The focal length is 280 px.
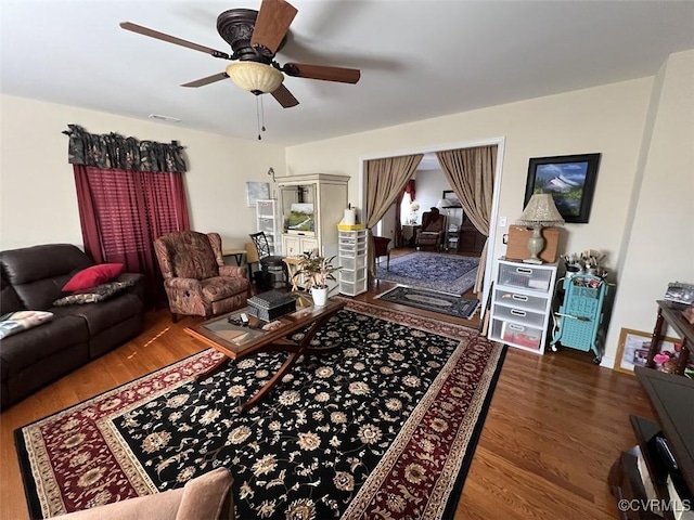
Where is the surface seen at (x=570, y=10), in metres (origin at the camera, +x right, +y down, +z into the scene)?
(1.23, -1.37, 1.51)

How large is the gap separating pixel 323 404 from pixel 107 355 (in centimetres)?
214

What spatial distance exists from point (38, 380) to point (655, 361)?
4593mm

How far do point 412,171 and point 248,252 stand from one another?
2.92 metres

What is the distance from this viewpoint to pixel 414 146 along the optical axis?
3623mm

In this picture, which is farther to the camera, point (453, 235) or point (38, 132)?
point (453, 235)

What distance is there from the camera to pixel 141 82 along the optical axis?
236 cm

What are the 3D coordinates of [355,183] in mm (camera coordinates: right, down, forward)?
(127, -1193, 4297)

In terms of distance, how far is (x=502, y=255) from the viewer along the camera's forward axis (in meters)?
3.19

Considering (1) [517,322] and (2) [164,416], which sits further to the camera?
(1) [517,322]

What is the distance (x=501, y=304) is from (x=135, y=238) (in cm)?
436

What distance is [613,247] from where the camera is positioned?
2602mm

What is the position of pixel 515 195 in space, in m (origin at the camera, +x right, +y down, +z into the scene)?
(1.85, -0.71, 3.01)

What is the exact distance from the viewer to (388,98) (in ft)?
8.98

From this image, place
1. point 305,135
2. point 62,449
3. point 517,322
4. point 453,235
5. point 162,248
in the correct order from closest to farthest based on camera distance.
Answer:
point 62,449 → point 517,322 → point 162,248 → point 305,135 → point 453,235

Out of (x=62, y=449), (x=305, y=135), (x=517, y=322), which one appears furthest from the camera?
(x=305, y=135)

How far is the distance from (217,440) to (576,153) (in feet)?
12.4

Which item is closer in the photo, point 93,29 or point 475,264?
point 93,29

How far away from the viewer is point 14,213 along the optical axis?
2.71 meters

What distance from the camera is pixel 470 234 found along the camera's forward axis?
7.45 m

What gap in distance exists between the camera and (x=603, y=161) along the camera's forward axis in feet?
8.36

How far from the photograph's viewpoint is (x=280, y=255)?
15.6 ft

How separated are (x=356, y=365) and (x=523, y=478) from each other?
50.8 inches
